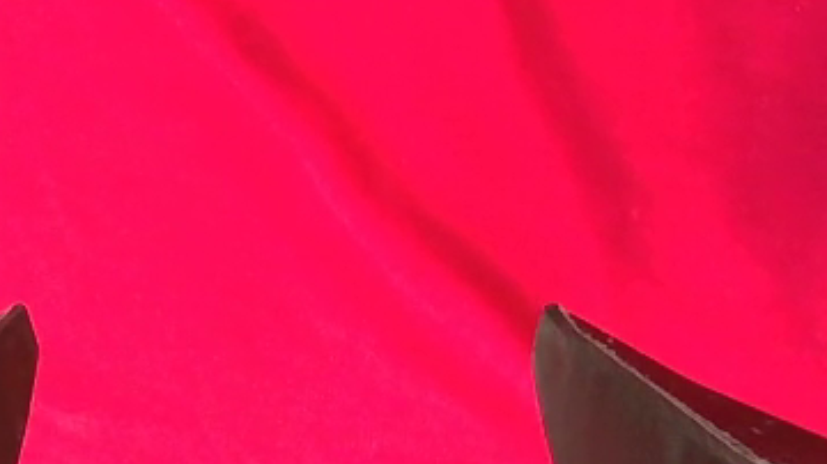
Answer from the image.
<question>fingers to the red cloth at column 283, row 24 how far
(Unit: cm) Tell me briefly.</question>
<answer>11 centimetres.</answer>
